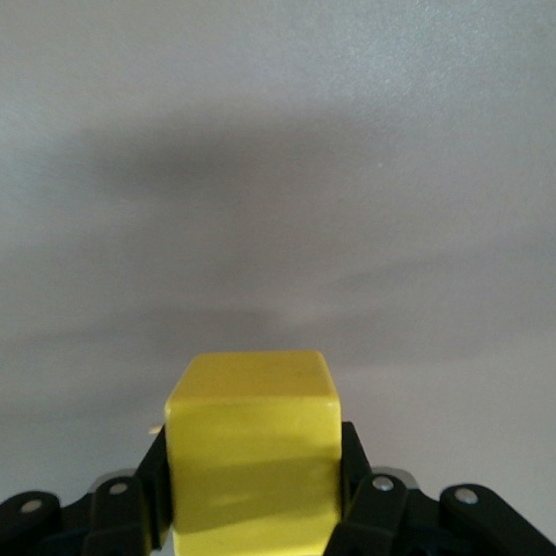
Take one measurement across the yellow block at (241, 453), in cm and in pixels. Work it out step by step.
Actual span: about 4.9 cm
Endpoints: (168, 453), (339, 453)
Span in pixels = 339 - 168 = 171 px
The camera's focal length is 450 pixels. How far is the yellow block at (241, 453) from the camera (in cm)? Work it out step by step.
Depth = focal length * actual span / span in pixels = 450 * 4.9 / 171 = 12.9 cm
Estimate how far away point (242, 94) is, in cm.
18.6
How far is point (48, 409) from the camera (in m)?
0.255
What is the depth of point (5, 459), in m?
0.271
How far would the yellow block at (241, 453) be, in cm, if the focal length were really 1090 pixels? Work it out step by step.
Depth = focal length * actual span / span in pixels = 1090 * 4.9 / 171 = 31.2 cm
